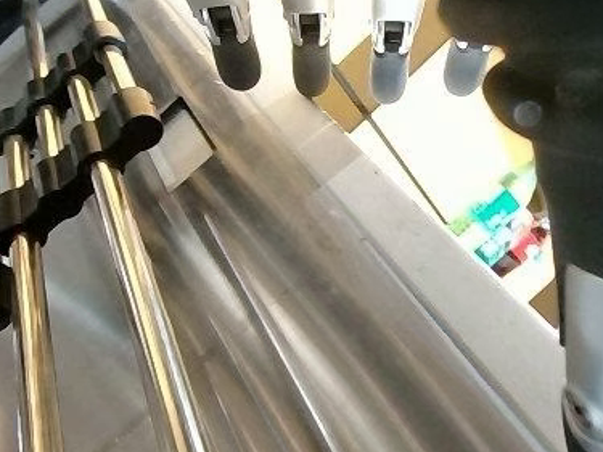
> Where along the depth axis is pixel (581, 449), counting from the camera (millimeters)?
Around 87 mm.
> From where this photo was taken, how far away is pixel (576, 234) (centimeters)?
Maybe 6.7 cm.
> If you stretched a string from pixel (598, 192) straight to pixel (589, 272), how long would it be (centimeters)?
Roughly 1.4 cm in a straight line.
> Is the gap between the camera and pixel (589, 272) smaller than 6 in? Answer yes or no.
Yes.
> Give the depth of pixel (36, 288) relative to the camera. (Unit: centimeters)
20.8 cm, roughly.
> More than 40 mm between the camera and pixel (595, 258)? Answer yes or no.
Yes.
